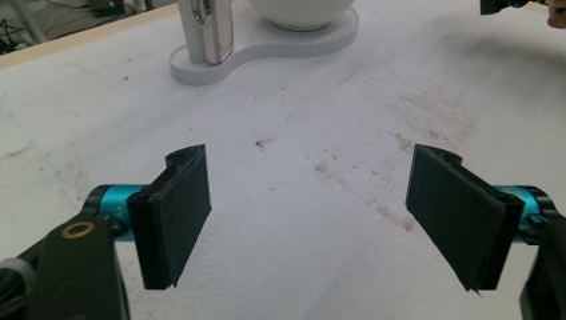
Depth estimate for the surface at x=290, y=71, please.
29.7 cm

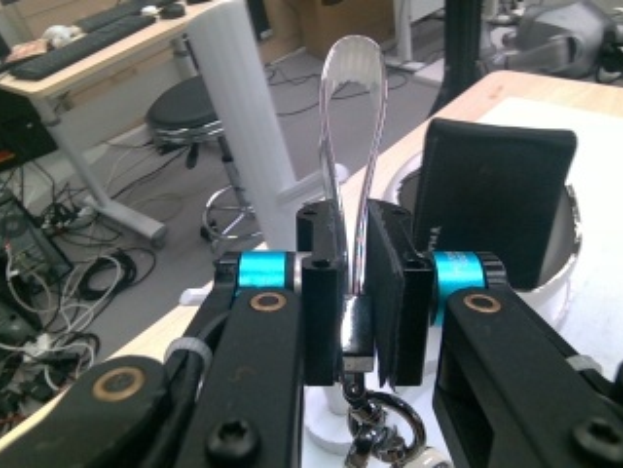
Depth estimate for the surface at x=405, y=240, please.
9.4 cm

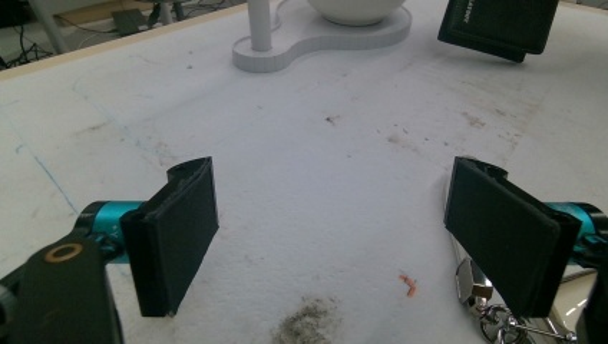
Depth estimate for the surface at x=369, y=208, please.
18.2 cm

